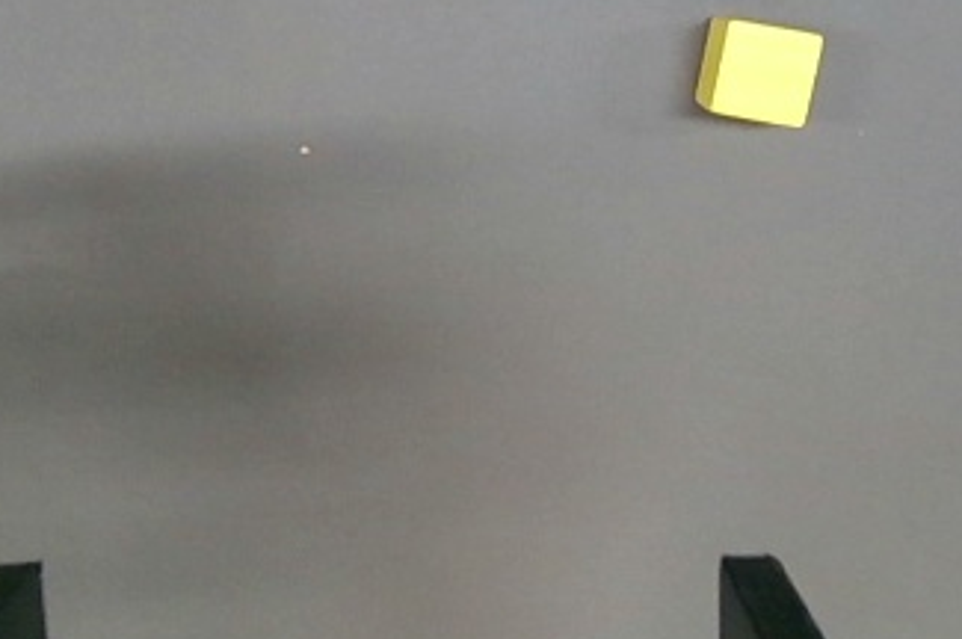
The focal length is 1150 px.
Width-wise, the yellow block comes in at 0.058m.
